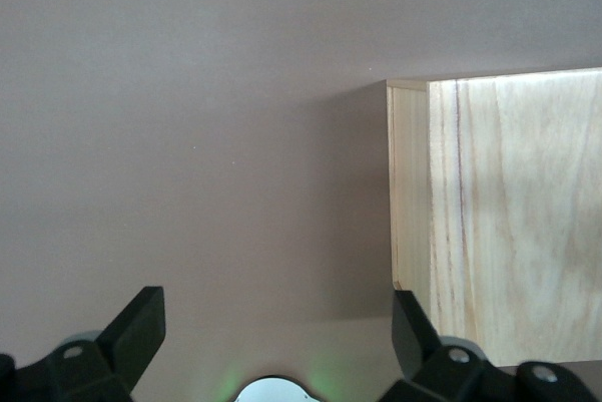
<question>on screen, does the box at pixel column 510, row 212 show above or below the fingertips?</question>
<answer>Above.</answer>
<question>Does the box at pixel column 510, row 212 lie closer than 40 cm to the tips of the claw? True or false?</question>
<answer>True.</answer>
